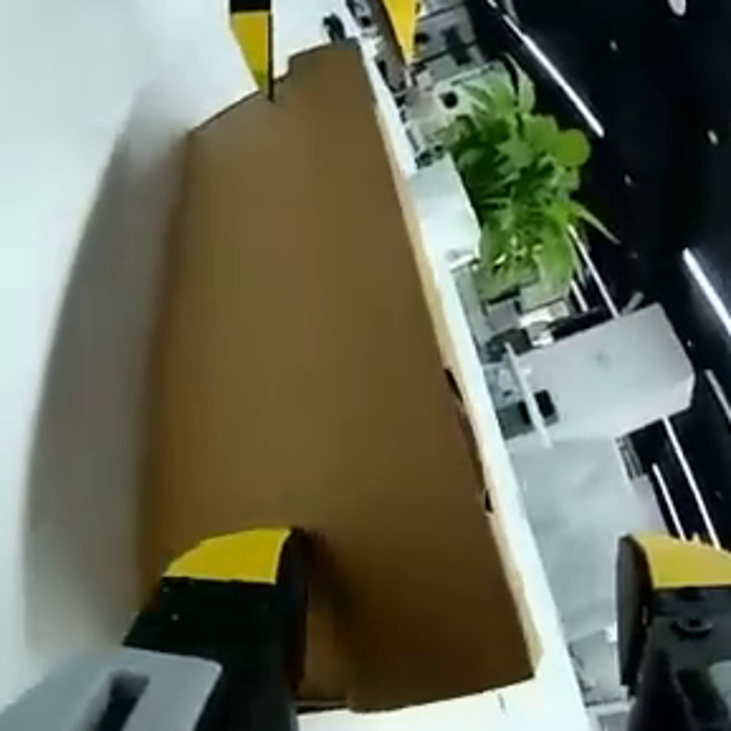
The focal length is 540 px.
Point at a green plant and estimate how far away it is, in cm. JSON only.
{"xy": [517, 160], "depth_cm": 77.0}
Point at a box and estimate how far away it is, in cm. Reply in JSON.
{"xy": [304, 375], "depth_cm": 14.8}
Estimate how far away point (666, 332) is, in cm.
514.2
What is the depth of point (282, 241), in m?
0.183
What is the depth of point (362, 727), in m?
0.195
